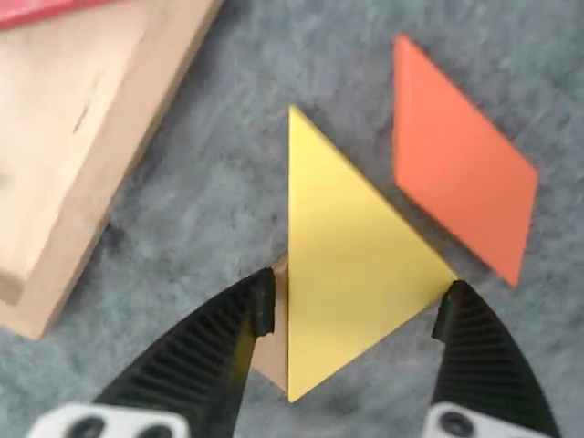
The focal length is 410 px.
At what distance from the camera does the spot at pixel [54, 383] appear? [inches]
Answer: The depth is 5.9 in.
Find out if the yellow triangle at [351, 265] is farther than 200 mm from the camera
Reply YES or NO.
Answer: NO
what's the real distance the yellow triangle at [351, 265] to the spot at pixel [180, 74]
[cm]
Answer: About 6.6 cm.
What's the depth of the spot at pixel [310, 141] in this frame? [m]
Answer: 0.105 m or so.
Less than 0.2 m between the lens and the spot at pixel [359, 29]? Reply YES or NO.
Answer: YES
